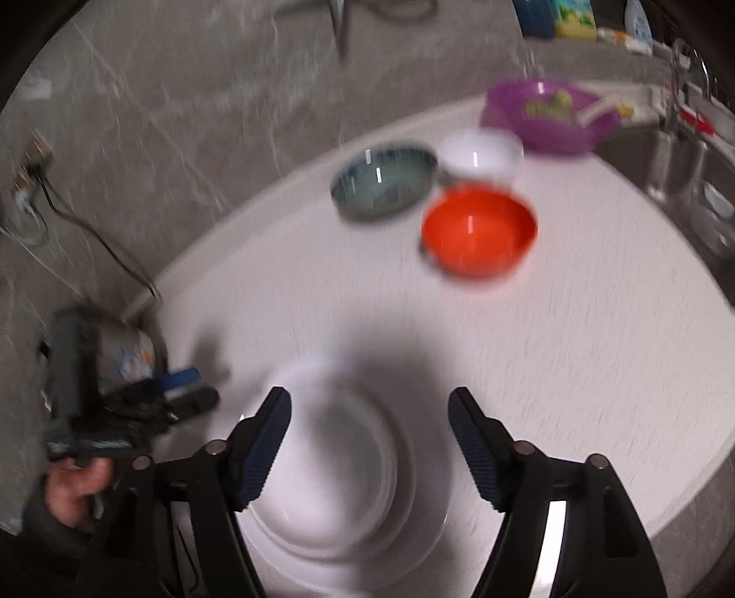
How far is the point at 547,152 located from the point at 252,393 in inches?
21.75

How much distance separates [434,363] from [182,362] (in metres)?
0.437

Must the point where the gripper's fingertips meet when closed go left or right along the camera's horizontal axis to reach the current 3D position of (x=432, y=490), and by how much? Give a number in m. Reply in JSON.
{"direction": "right", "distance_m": 0.058}

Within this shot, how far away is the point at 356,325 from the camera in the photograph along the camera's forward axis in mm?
332

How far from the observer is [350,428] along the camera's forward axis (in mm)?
263

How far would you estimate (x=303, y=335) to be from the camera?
1.166 ft

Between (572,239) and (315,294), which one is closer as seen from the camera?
(572,239)

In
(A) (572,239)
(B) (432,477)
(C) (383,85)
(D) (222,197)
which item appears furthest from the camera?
(D) (222,197)

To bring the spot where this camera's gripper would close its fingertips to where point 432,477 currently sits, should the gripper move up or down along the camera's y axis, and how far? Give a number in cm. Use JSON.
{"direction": "down", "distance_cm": 11.2}

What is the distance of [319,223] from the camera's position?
455 millimetres

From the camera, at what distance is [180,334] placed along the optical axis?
474 millimetres

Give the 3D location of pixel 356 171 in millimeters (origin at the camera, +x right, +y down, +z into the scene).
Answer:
(-17, -224, 409)

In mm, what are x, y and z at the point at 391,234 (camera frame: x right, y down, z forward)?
(34, -109, 382)

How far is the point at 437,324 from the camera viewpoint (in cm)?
29.4

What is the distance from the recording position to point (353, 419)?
0.266 m

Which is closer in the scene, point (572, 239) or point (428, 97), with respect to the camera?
point (572, 239)

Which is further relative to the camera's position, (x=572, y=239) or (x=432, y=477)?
(x=572, y=239)

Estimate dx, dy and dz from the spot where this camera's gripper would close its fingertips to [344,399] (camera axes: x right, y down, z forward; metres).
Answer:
(-0.024, 0.050, 0.145)

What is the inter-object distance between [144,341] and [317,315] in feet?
1.139

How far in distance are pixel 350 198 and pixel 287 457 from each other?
36.3cm

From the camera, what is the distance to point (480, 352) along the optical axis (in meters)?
0.263

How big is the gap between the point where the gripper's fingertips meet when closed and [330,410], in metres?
0.164

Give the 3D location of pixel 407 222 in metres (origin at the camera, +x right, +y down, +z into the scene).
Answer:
(0.058, -0.127, 0.381)

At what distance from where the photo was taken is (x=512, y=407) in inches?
8.89

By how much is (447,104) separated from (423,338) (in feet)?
1.331

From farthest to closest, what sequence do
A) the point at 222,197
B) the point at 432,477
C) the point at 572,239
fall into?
the point at 222,197 > the point at 572,239 > the point at 432,477

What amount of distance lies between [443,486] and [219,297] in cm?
46.9
